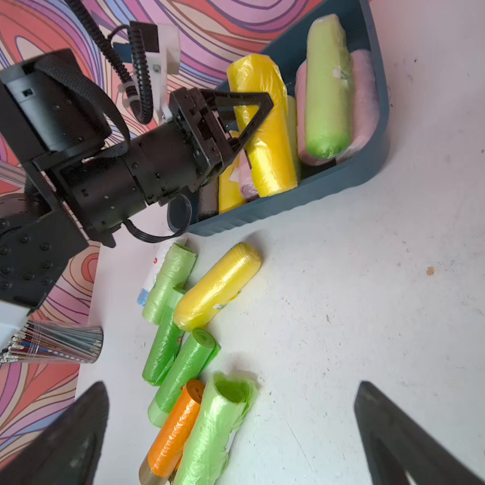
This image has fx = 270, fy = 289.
<question>Which way is the pale green roll at 329,61, left or right of the gripper jaws?</question>
<answer>right</answer>
<question>Which way is the orange roll at 164,455, left or right of the gripper jaws?</question>
<answer>left</answer>
<question>Which way is the dark teal storage box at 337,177, left or right of the gripper jaws?</question>
<answer>right</answer>
<question>Say whether I should move up or down, in my camera's view, to point at the dark teal storage box.</question>
<answer>up</answer>
<question>Determine the axial distance between the fingertips and the dark teal storage box. Use inches. Leave out the unit.</question>
<answer>8.9</answer>
<question>How far into the scene is the pale green roll at 329,61, counting from the camera? Use inches. Leave out the unit.</question>
<answer>11.9</answer>
<question>How much does the wrist need to advance for the fingertips to be even with the orange roll at 164,455? Use inches. Leave out the unit.</question>
<answer>5.9</answer>
